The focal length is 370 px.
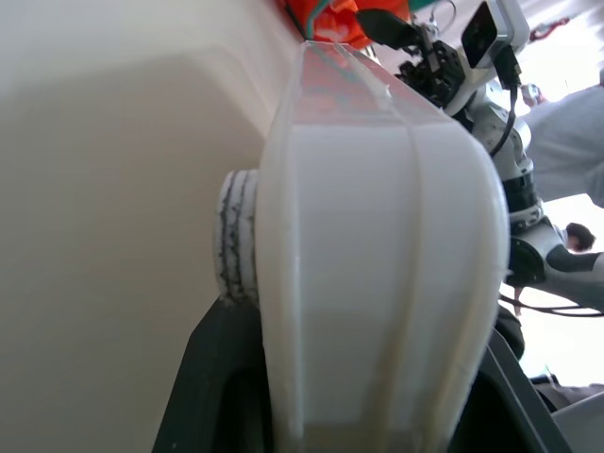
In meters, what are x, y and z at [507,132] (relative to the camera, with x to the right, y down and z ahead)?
(0.198, -0.093, 0.357)

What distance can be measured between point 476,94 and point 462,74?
0.03m

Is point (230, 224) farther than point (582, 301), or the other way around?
point (582, 301)

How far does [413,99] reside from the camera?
0.245 ft

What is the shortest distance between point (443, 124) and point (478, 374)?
43 millimetres

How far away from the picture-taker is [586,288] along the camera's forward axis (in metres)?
0.38

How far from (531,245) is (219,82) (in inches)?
14.19

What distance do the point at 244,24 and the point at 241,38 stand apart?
0.03 m

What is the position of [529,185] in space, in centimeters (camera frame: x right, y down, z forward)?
(24.0, -4.5, 38.9)

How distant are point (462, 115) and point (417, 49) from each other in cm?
8.2

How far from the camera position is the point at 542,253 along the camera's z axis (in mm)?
397

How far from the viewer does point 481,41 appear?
0.30m

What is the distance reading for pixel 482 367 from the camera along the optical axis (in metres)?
0.06

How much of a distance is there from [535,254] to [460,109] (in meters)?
0.18

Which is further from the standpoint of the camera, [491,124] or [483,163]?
[491,124]

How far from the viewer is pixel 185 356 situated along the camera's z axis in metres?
0.07

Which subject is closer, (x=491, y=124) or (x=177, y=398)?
(x=177, y=398)

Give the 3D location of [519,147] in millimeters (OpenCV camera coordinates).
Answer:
(219, -82, 372)

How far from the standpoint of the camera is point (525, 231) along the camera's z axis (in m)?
0.40

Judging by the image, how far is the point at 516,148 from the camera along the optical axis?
1.222 feet

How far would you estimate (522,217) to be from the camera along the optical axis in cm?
39.8
